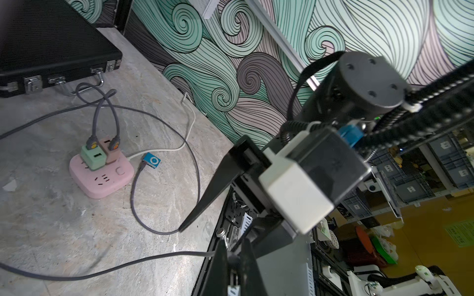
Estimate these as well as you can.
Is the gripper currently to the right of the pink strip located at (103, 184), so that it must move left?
Yep
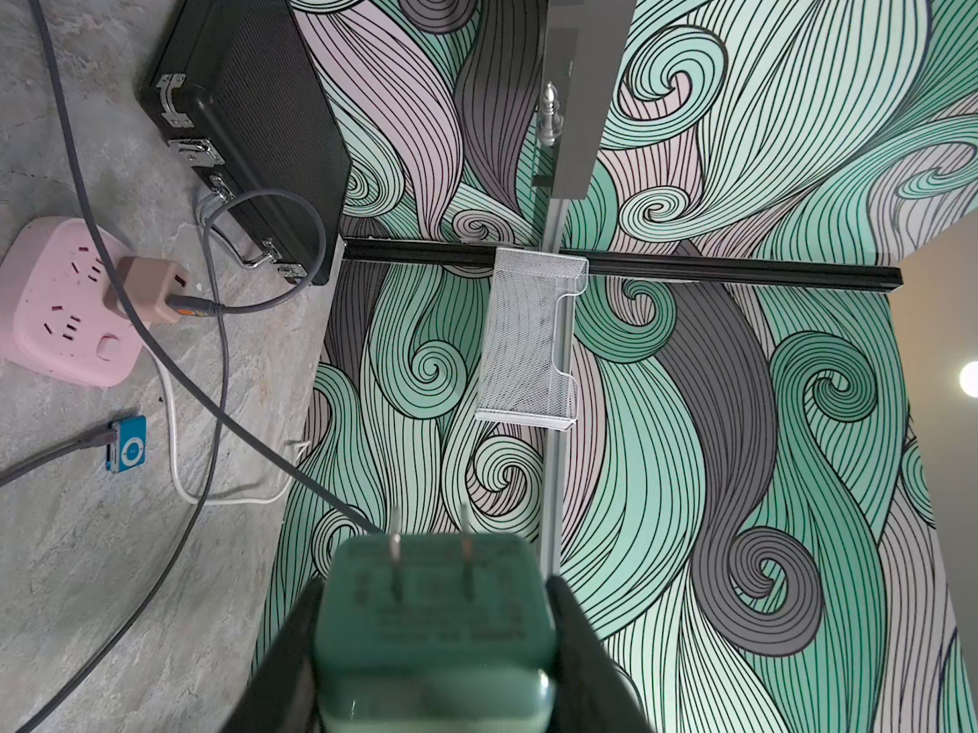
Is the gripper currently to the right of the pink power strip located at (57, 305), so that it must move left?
Yep
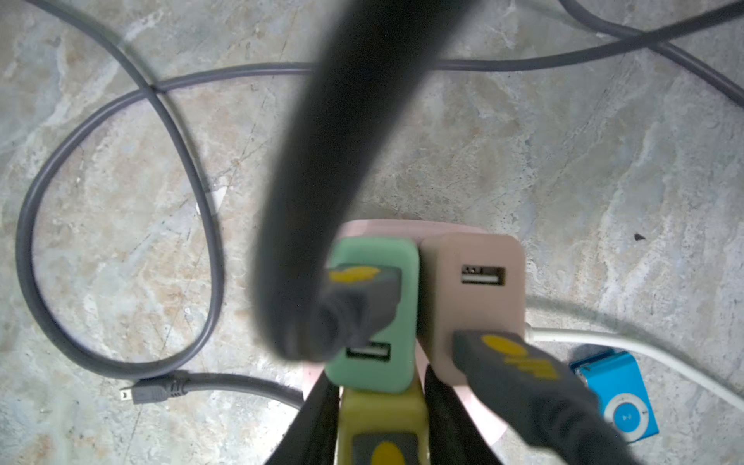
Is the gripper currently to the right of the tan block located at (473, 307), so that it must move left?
Nope
